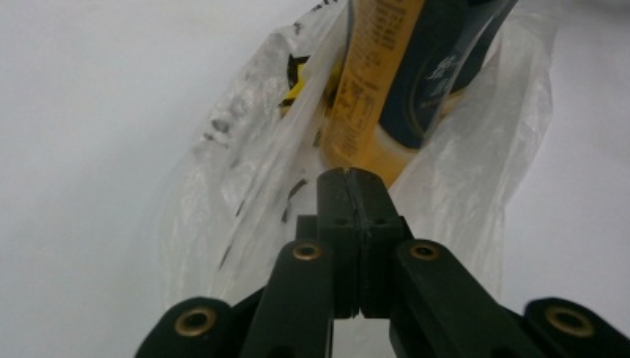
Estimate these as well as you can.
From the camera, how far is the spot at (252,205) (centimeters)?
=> 17.7 cm
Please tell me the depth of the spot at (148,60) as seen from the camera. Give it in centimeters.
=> 23.8 cm
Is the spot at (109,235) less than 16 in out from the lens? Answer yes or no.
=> yes
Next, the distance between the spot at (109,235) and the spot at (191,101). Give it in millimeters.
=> 97 mm
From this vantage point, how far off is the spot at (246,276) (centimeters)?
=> 16.1 cm
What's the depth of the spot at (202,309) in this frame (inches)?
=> 2.3 in
